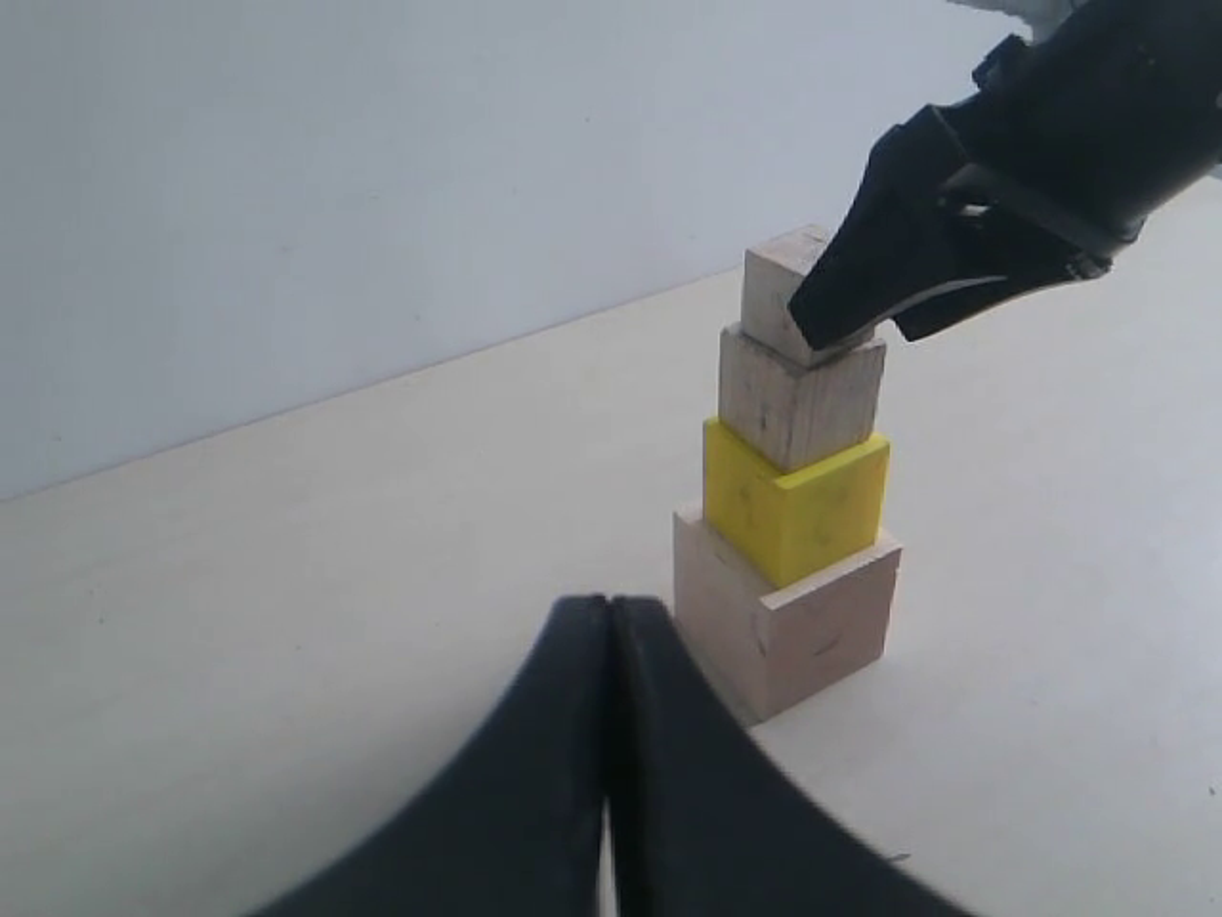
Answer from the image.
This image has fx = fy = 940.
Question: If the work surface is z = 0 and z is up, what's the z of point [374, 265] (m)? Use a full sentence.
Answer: Relative to the work surface, the height of point [374, 265] is 0.088 metres.

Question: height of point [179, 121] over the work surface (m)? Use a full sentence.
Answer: Measured up from the work surface, point [179, 121] is at 0.200 metres.

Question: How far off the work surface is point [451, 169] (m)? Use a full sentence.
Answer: Measured up from the work surface, point [451, 169] is at 0.139 metres.

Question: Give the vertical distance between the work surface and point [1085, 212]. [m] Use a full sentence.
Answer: Measured up from the work surface, point [1085, 212] is at 0.255 metres.

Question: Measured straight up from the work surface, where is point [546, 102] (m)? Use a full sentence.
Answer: Measured up from the work surface, point [546, 102] is at 0.169 metres.

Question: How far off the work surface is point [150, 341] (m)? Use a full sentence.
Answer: Measured up from the work surface, point [150, 341] is at 0.077 metres.

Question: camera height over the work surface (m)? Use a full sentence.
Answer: The camera is 0.370 metres above the work surface.

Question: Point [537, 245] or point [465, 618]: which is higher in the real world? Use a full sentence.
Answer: Of point [537, 245] and point [465, 618], point [537, 245] is higher.

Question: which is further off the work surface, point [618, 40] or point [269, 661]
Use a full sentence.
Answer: The one that's higher is point [618, 40].

